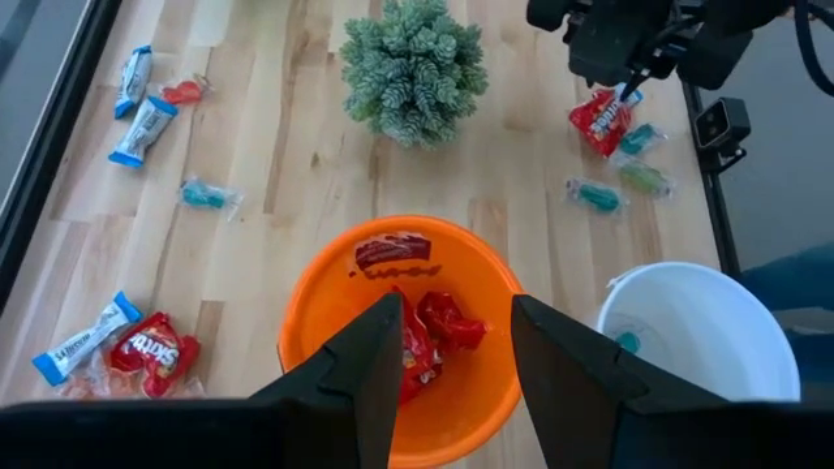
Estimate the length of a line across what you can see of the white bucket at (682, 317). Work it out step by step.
True size: about 14.1 cm
Opposite edges: (611, 283), (796, 370)
Size in pixels = sqrt((796 - 611)^2 + (370 - 283)^2) = 204 px
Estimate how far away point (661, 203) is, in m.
0.470
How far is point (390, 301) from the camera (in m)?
0.101
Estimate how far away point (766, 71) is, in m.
1.614
